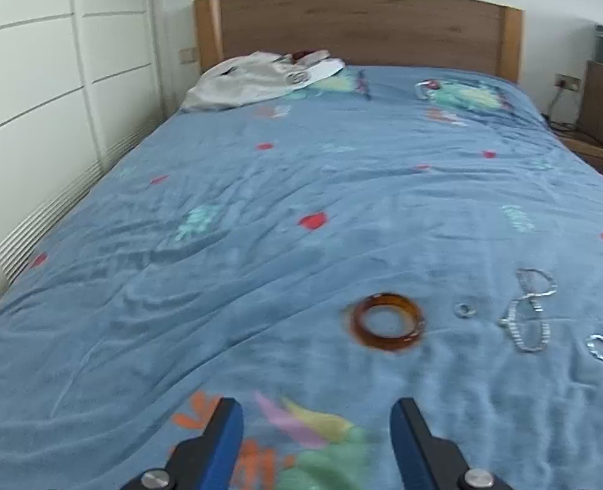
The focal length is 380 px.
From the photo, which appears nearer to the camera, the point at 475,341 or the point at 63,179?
the point at 475,341

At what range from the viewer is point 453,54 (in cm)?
155.4

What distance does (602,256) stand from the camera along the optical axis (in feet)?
1.572

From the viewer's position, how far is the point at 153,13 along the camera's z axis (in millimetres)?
1615

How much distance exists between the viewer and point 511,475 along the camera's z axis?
235mm

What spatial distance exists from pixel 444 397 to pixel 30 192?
119.5cm

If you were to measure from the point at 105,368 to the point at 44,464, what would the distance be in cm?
12.9

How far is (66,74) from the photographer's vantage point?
41.28 inches

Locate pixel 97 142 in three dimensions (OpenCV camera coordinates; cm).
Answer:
(-79.6, -43.3, 130.0)

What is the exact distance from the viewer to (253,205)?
2.002 feet

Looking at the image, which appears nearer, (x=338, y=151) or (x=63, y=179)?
(x=338, y=151)

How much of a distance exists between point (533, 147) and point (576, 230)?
1.710ft

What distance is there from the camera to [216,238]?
53.4 centimetres

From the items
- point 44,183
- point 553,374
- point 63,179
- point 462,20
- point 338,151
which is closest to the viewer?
point 553,374

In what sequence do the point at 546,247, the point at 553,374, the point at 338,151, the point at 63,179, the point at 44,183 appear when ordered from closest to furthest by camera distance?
the point at 553,374, the point at 546,247, the point at 338,151, the point at 44,183, the point at 63,179

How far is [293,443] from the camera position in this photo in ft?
0.907

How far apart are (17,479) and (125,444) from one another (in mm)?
139

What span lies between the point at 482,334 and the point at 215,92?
1.310 meters

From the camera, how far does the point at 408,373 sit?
0.327 meters

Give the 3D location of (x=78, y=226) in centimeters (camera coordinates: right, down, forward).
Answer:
(-43.7, -5.2, 65.4)

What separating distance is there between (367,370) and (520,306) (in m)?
0.212

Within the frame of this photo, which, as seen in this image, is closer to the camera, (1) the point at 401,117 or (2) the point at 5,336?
(2) the point at 5,336

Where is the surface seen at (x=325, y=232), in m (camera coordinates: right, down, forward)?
(0.033, -0.018, 0.523)
